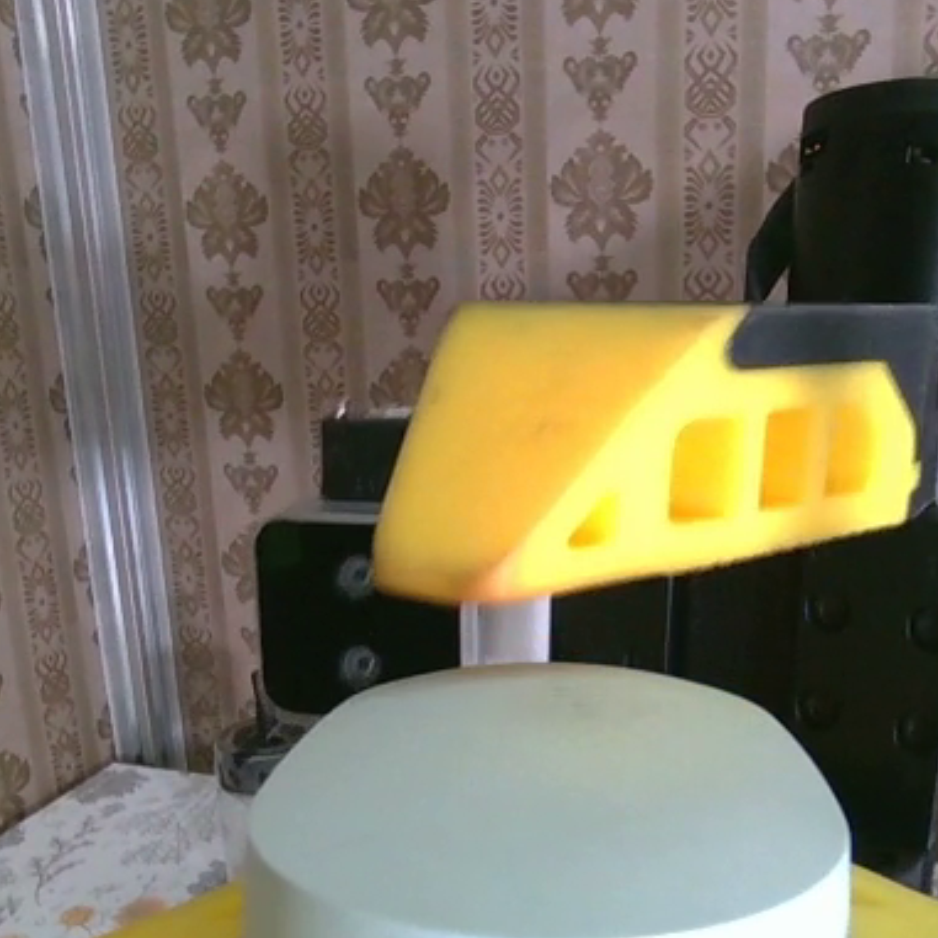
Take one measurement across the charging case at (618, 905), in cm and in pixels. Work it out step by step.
Real size ~ 3.7 cm
Edges: (244, 905), (848, 905)
Apparent size = 848 - 244 = 604 px
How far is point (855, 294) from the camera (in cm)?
20.2
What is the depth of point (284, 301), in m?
0.710
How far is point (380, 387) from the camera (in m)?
0.704
